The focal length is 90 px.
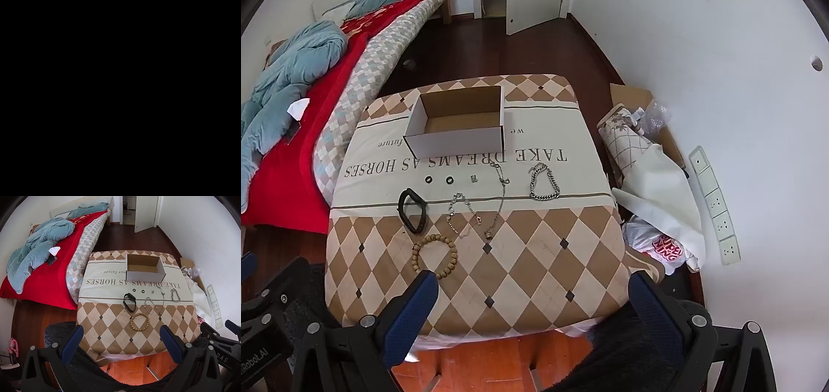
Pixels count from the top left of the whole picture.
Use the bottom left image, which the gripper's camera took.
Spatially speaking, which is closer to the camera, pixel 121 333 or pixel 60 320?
pixel 121 333

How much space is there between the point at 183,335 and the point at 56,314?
1080 millimetres

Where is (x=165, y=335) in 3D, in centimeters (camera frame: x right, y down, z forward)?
(5.0, 4.2, 9.2)

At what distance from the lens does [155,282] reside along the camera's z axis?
1.411 feet

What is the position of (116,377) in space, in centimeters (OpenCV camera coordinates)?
(-3.9, 66.3, 56.9)

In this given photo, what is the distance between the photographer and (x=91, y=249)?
2.027ft

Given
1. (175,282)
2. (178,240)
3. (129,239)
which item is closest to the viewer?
(175,282)

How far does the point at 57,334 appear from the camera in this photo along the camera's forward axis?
0.901ft

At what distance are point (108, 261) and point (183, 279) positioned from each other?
0.451 metres

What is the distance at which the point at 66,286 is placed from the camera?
0.460 meters

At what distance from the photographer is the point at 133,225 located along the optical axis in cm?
174.8

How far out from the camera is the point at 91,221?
814 mm

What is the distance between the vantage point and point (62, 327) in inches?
12.78

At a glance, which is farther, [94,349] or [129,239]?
[129,239]

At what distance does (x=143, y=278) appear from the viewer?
0.408 m

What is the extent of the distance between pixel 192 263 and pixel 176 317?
93.5 cm

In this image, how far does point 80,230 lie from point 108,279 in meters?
0.669
